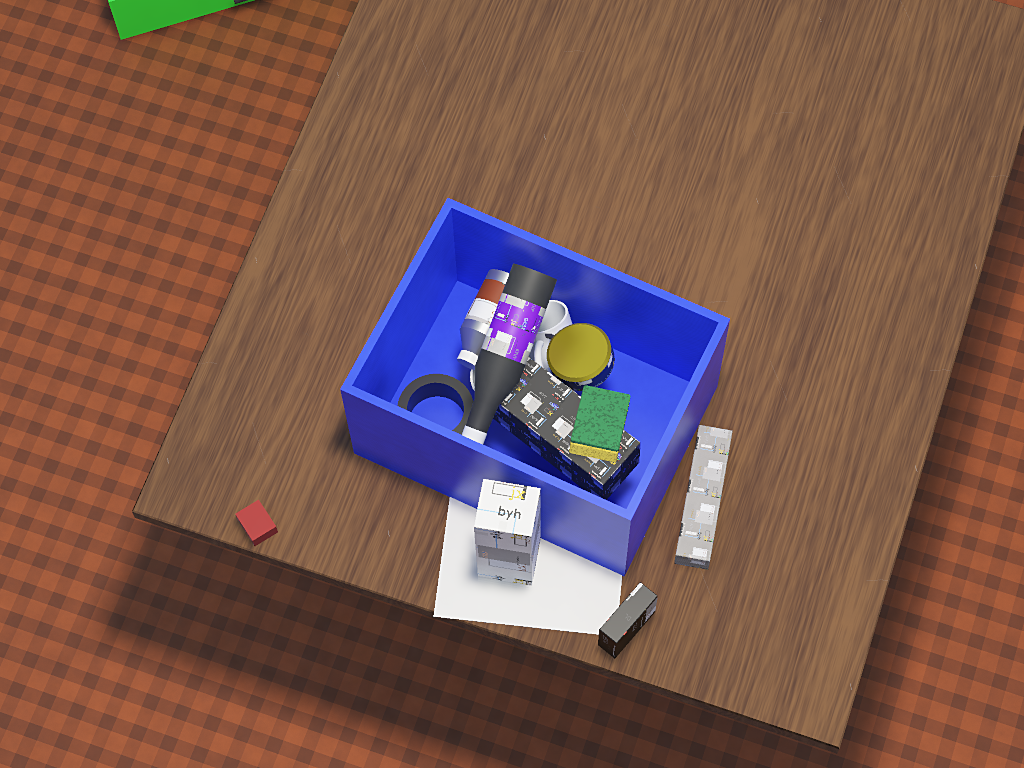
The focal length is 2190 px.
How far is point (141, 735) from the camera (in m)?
3.401
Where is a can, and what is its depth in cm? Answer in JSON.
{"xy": [580, 356], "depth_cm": 281.1}
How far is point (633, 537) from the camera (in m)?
2.771
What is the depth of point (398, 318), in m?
2.816
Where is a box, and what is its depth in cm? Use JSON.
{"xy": [551, 430], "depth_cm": 277.7}
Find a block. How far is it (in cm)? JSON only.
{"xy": [256, 523], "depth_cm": 287.6}
